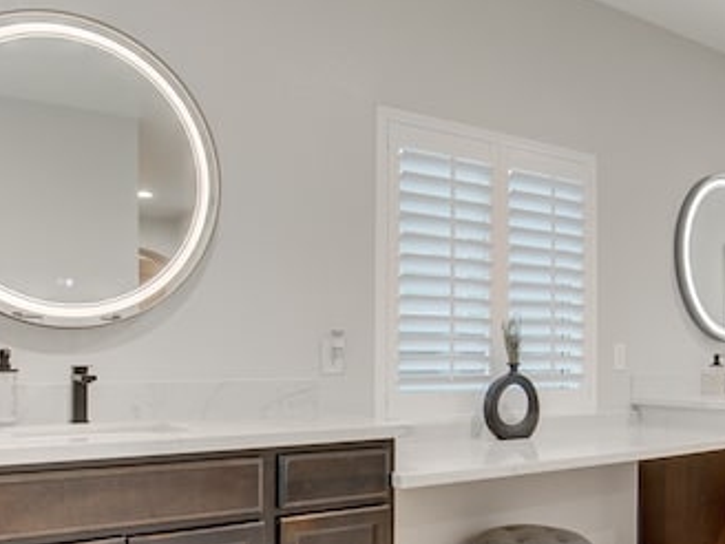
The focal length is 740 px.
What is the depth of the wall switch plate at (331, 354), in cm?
282.4
